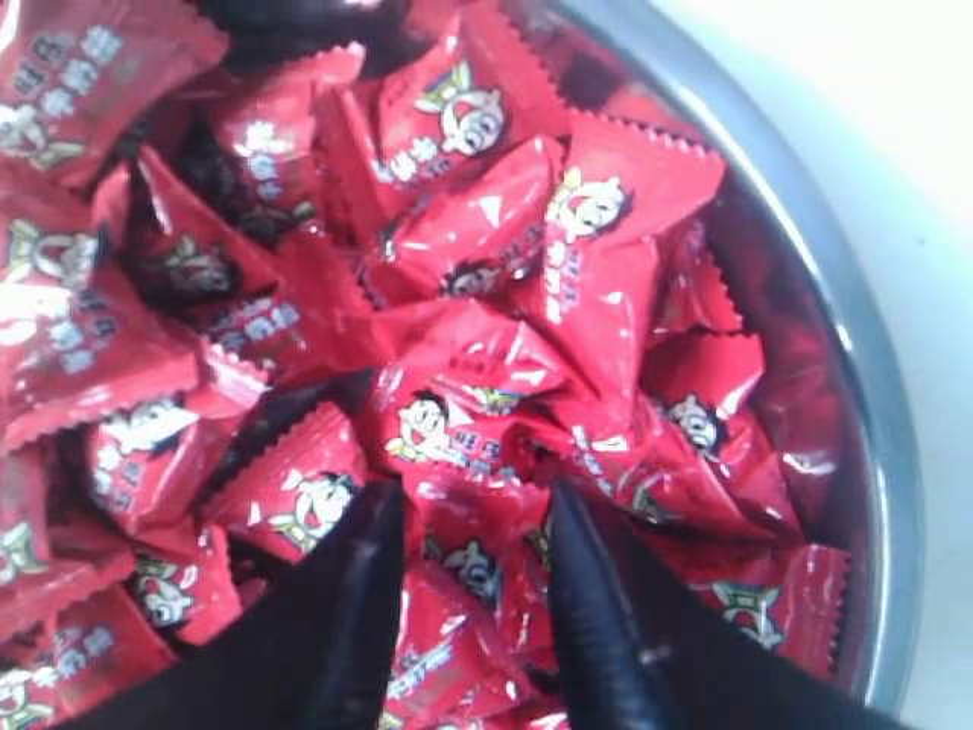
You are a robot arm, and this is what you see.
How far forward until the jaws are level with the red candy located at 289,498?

1.6cm in the pointing direction.

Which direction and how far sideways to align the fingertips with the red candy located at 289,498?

About 3.5cm to the left, I think.

